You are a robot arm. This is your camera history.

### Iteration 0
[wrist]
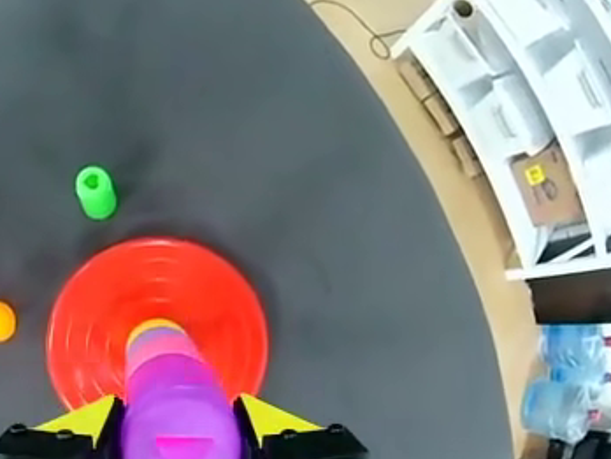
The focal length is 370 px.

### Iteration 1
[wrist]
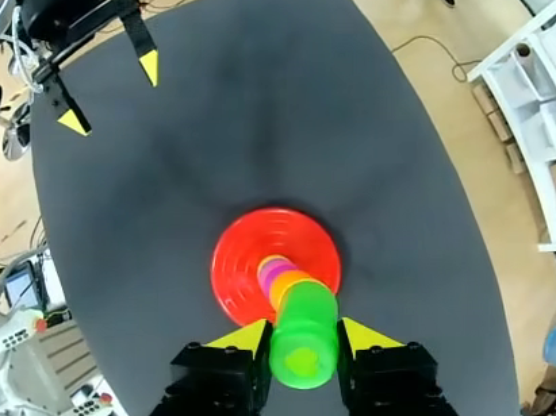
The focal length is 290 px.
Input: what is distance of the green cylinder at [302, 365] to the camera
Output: 3.1 inches
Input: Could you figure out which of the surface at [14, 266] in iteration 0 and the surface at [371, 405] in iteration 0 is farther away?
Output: the surface at [371, 405] in iteration 0
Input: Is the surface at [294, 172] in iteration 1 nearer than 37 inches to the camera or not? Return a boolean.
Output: true
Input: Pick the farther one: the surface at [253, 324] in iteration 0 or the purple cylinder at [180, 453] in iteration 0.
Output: the surface at [253, 324] in iteration 0
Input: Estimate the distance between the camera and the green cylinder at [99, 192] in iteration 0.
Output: 8.5 inches
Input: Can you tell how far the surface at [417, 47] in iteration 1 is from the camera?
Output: 50.4 inches
